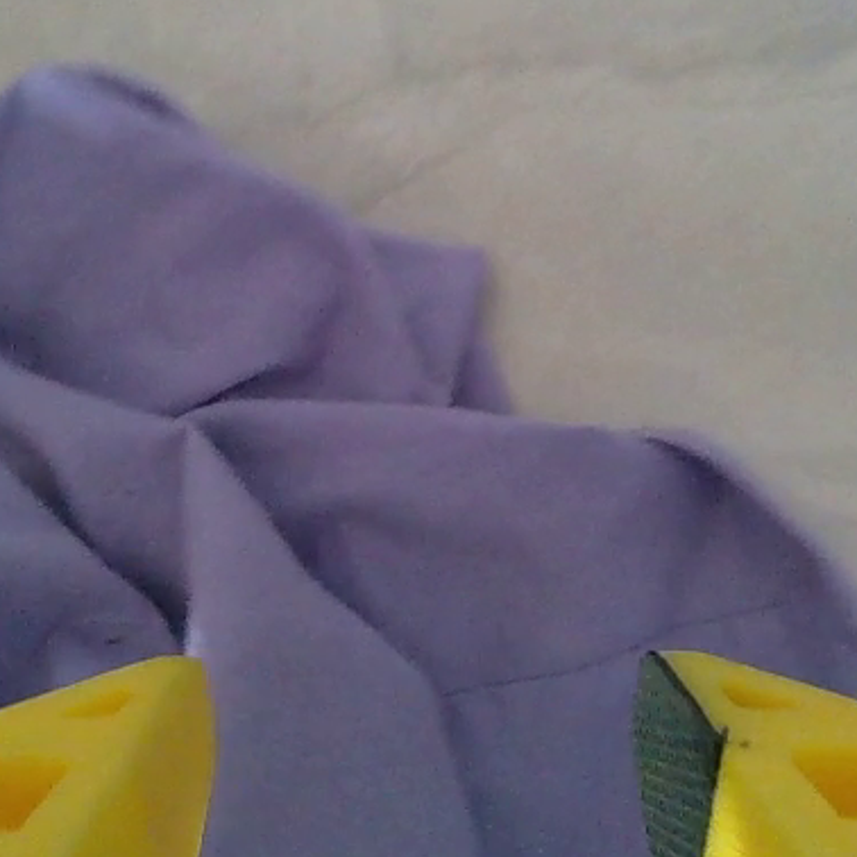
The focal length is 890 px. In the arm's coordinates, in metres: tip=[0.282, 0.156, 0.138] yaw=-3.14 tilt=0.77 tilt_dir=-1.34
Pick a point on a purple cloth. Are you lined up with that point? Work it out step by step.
Purple cloth: at (69, 397)
Going straight down, the gripper lands at: (527, 663)
Offset right in the picture ≈ -0.093 m
Offset up in the picture ≈ 0.056 m
Picture right, in the arm's axes = (cos(yaw), sin(yaw)) = (cos(-3.14), sin(-3.14)) = (-1.000, -0.002)
Picture up, in the arm's axes = (-sin(yaw), cos(yaw)) = (0.002, -1.000)
Move = offset right × picture right + offset up × picture up = -0.093 × (-1.000, -0.002) + 0.056 × (0.002, -1.000) = (0.093, -0.056) m
Target = tip + move = (0.282, 0.156) + (0.093, -0.056) = (0.375, 0.100) m
Distance to move = √(0.093² + (-0.056)²) = 0.109 m
Lined up (within 0.02 m)? 0.109 ≥ 0.02, so no
